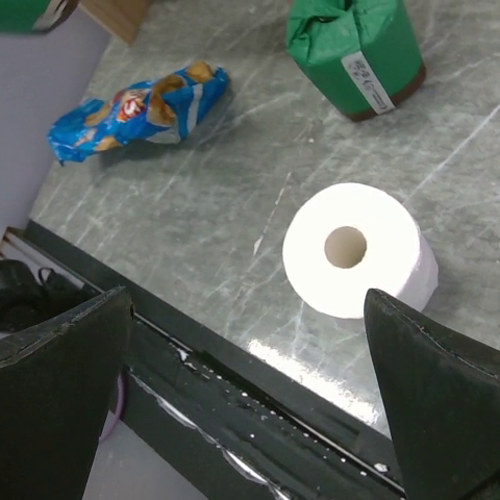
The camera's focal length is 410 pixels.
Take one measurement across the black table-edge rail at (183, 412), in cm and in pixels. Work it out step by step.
Actual size ≈ 15.4 cm
Edges: (159, 452), (227, 341)
Apparent size = √((227 - 159)² + (452 - 341)²) = 130 px
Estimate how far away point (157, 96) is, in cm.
48.2
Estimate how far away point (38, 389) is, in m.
0.09
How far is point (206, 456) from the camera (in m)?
0.45
